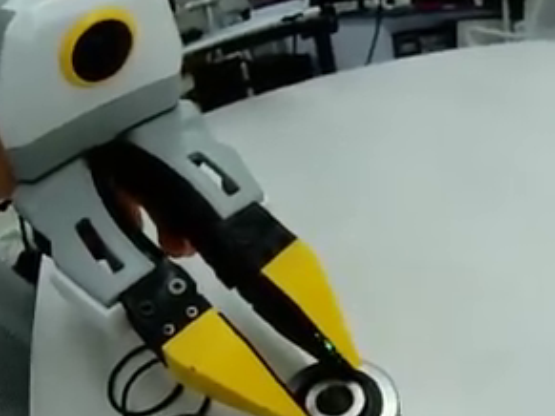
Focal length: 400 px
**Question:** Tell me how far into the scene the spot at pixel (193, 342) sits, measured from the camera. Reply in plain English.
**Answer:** Its depth is about 11.4 cm.

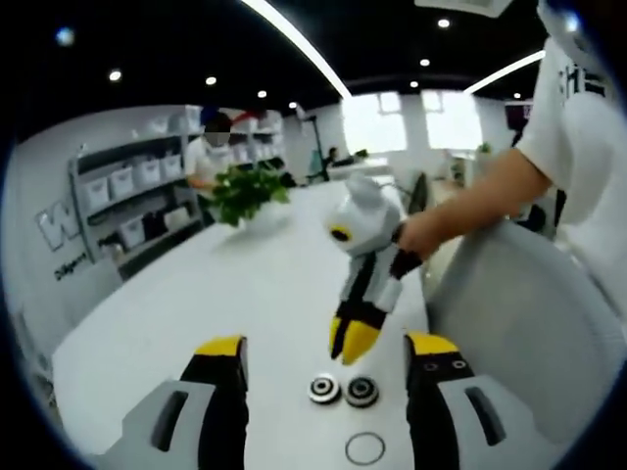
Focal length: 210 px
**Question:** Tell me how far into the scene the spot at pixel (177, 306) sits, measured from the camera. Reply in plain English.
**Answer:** Its depth is about 45.6 cm.

